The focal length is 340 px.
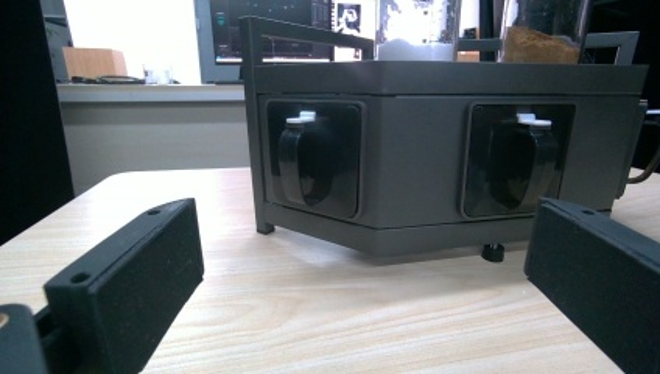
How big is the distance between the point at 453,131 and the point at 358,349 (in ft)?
0.514

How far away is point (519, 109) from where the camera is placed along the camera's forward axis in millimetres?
239

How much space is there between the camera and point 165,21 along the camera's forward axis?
122.80 inches

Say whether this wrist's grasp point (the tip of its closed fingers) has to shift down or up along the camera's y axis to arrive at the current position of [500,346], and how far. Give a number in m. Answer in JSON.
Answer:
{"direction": "down", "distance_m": 0.081}

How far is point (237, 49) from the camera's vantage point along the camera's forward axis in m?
1.762

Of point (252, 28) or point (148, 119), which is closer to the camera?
point (252, 28)

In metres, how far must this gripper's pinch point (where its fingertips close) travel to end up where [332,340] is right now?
0.114

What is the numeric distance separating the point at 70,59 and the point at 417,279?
4005mm

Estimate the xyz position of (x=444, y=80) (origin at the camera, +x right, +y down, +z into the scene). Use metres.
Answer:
(0.077, -0.073, 0.228)

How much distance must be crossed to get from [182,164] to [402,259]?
152.3 centimetres

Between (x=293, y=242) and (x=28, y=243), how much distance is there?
0.822 ft

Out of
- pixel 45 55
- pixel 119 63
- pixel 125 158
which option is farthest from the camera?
pixel 119 63

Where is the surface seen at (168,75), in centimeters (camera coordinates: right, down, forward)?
(-75.3, -52.4, 157.2)

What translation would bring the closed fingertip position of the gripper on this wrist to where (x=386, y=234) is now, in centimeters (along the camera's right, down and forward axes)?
(3.2, 2.7, 13.8)

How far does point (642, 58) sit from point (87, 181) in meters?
2.267

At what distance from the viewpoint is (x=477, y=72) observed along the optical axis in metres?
0.230

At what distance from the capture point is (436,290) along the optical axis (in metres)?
0.242

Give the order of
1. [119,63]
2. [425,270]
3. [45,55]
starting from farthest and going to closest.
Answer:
[119,63]
[45,55]
[425,270]

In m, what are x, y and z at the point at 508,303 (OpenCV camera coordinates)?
(0.120, 0.077, 0.226)

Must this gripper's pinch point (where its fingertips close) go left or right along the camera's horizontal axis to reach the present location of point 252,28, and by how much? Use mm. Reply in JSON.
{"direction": "left", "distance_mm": 74}

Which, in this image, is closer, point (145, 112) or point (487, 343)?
point (487, 343)

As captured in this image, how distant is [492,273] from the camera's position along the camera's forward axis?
261mm

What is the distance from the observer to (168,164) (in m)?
1.582

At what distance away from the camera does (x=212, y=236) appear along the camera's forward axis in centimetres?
33.1

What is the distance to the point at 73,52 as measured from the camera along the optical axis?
3129 mm

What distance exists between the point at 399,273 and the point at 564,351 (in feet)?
0.366

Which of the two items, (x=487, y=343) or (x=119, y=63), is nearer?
(x=487, y=343)
